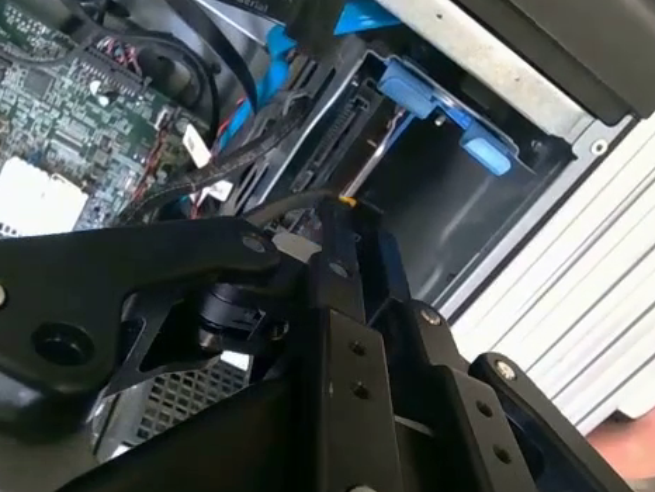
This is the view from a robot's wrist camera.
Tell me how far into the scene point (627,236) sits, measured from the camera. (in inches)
14.5 in
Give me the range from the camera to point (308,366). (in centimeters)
8.8 cm
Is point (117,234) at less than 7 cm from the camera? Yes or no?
no
